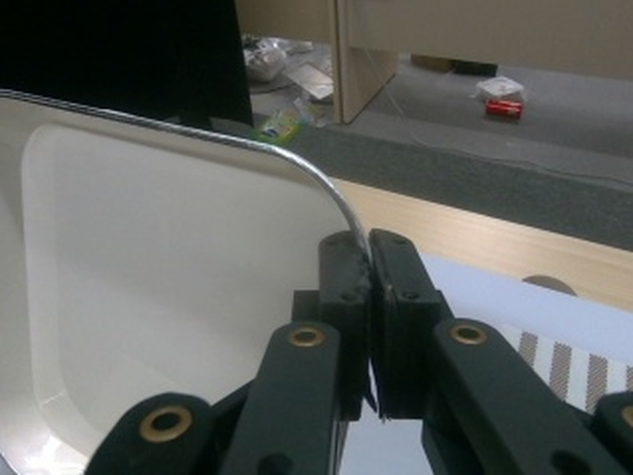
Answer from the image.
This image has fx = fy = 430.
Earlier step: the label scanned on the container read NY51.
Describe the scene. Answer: A black gripper is at the edge of a large, pale container with a shiny rim, above a light wooden table. A white sheet and a striped patch are on the right. Behind the table is a grey floor with a red item, some plastic packaging and beige panels.
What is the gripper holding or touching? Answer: It is gripping the rim of a pale, tray-like container.
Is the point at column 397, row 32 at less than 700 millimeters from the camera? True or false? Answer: False
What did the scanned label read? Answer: NY51
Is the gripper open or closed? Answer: Closed, or nearly so
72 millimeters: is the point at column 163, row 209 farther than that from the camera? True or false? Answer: True
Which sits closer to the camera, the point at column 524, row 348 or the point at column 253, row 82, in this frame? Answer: The point at column 524, row 348
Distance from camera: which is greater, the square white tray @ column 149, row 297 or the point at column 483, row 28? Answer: The point at column 483, row 28
